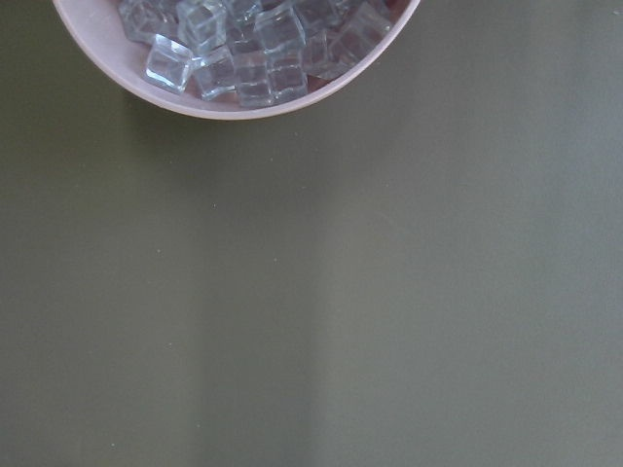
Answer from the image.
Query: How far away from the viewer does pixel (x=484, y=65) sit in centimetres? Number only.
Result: 29.1
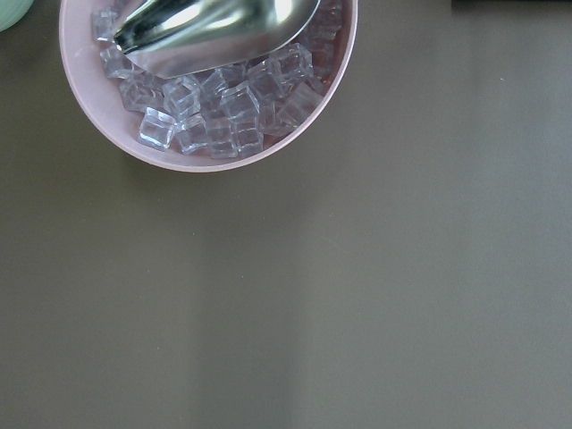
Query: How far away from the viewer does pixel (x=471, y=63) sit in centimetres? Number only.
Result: 32.8
